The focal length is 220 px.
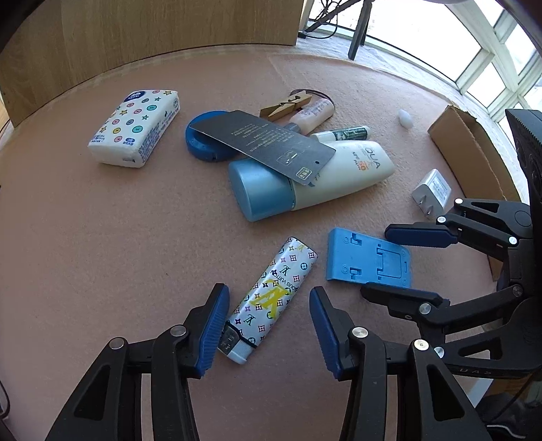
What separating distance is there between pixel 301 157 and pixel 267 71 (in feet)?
0.574

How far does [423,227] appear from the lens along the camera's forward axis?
131mm

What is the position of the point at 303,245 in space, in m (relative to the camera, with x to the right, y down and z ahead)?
(0.020, 0.015, 0.132)

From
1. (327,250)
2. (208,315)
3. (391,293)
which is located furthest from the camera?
(327,250)

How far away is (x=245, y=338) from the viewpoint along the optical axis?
0.104 m

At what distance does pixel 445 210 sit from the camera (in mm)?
190

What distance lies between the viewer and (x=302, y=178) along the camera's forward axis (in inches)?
4.82

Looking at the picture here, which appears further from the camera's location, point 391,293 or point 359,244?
point 359,244

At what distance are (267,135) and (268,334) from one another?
131mm

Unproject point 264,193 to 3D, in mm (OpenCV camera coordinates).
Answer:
(-4, -15, 123)

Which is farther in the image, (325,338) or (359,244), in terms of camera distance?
(359,244)

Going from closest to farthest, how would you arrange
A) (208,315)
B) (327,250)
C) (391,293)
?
(208,315)
(391,293)
(327,250)

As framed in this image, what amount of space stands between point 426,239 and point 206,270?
157mm

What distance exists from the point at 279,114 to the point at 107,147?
14.7 centimetres

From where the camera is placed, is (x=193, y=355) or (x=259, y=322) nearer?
(x=193, y=355)

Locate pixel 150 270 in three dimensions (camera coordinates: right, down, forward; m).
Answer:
(-0.076, 0.030, 0.118)

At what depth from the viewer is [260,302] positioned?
114mm

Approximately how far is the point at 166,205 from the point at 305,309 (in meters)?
0.115

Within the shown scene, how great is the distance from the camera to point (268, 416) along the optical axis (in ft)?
0.307

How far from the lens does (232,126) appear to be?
0.483ft

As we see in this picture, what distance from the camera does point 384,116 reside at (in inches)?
9.18

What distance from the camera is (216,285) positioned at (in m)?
0.114

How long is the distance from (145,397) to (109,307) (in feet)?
0.208
